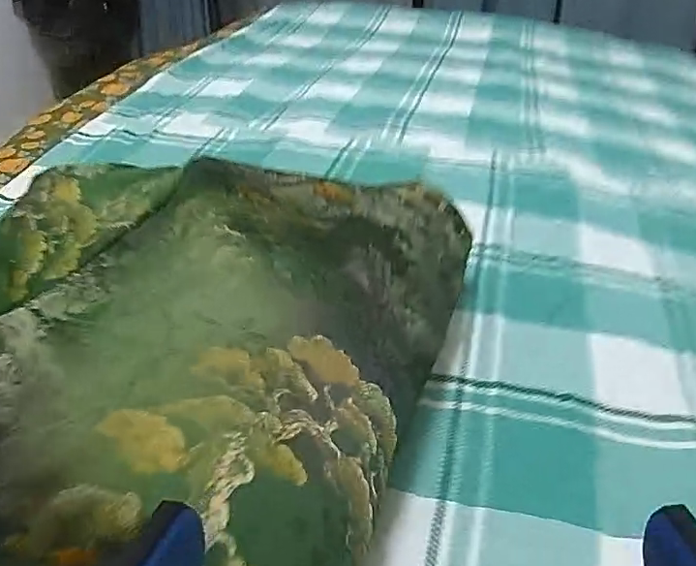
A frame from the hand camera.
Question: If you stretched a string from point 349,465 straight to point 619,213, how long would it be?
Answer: 43.6 centimetres

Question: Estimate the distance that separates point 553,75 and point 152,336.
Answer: 87.5 centimetres

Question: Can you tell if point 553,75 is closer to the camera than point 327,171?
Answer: no

